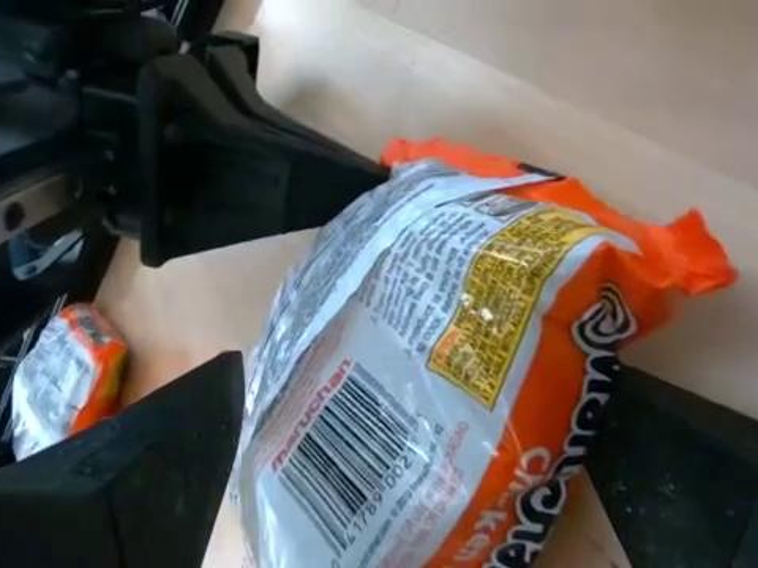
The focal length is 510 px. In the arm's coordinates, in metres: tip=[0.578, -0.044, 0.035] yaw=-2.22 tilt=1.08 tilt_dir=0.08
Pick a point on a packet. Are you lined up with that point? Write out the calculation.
Packet: pixel (450, 316)
Spot straight below the gripper: (404, 371)
Gap right in the image ≈ 0.021 m
Gap up in the image ≈ 0.006 m
Image right, in the arm's axes = (cos(yaw), sin(yaw)) = (cos(-2.22), sin(-2.22)) = (-0.605, -0.797)
Image up, in the arm's axes = (-sin(yaw), cos(yaw)) = (0.797, -0.605)
Move = gap right × image right + gap up × image up = 0.021 × (-0.605, -0.797) + 0.006 × (0.797, -0.605) = (-0.008, -0.020) m
Goal = tip + move = (0.578, -0.044) + (-0.008, -0.020) = (0.570, -0.064) m
Distance to move = √((-0.008)² + (-0.020)²) = 0.022 m
Lined up (within 0.02 m)? 0.022 ≥ 0.02, so no
